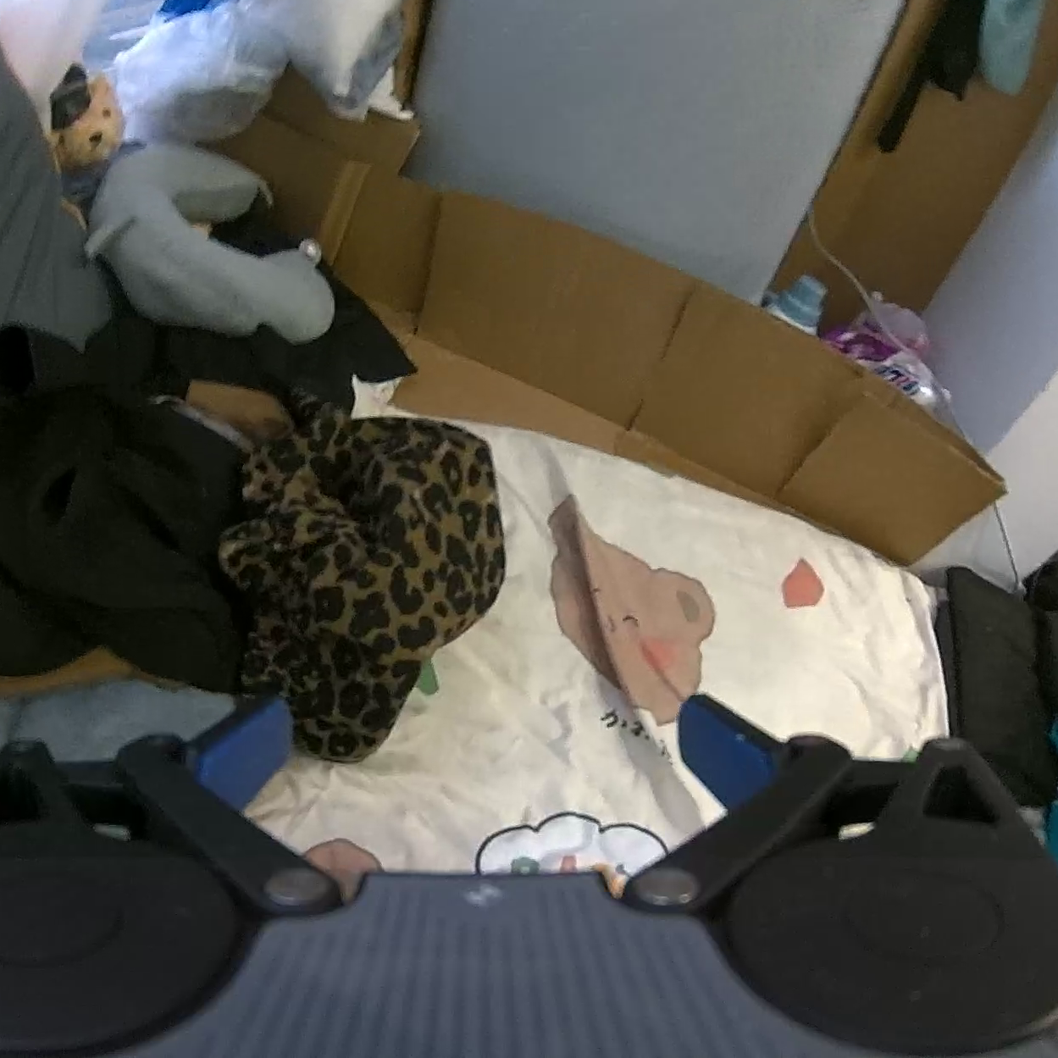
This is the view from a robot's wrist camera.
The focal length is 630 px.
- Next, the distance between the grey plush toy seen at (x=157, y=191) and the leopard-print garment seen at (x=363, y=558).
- 41.4 centimeters
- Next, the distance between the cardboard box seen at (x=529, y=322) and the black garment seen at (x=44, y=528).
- 55.5 centimeters
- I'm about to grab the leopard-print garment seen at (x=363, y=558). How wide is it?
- 17.4 centimeters
